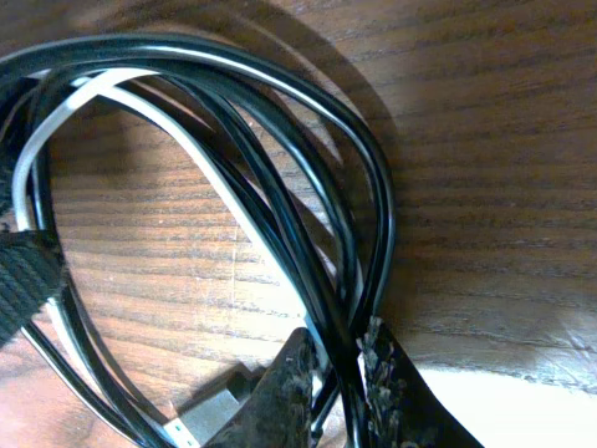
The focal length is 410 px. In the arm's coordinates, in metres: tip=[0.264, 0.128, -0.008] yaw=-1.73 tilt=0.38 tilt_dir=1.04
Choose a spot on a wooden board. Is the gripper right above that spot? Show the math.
Wooden board: pixel (544, 106)
Where the gripper would land: (331, 370)
Error right in the picture ≈ 0.038 m
Error up in the picture ≈ 0.060 m
Picture right, in the arm's axes = (cos(yaw), sin(yaw)) = (cos(-1.73), sin(-1.73)) = (-0.159, -0.987)
Picture up, in the arm's axes = (-sin(yaw), cos(yaw)) = (0.987, -0.159)
Move = error right × picture right + error up × picture up = 0.038 × (-0.159, -0.987) + 0.060 × (0.987, -0.159) = (0.053, -0.047) m
New position = tip + move = (0.264, 0.128) + (0.053, -0.047) = (0.317, 0.081) m
Length of the move = √(0.053² + (-0.047)²) = 0.071 m
Lined up (within 0.02 m)? 0.071 ≥ 0.02, so no
